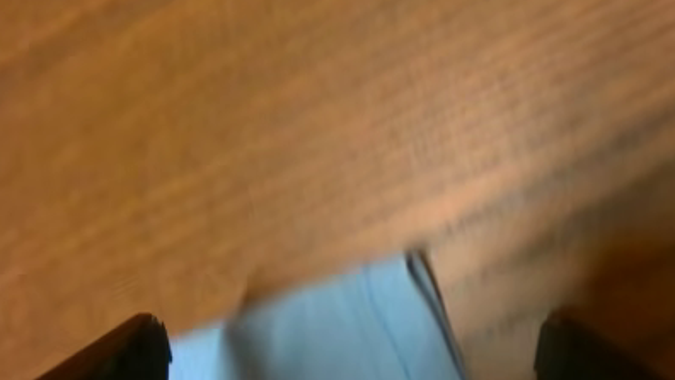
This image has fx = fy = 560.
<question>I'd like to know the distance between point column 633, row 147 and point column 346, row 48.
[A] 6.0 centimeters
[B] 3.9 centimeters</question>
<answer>A</answer>
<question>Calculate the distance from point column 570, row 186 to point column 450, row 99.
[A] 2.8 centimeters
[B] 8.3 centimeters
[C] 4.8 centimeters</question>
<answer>A</answer>
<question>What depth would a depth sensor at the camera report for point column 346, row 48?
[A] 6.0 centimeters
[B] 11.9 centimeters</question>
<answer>B</answer>
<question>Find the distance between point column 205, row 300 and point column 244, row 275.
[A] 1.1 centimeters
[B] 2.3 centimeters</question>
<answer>A</answer>
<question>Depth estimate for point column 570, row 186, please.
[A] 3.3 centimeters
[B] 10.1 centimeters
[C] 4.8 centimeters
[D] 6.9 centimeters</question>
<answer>B</answer>
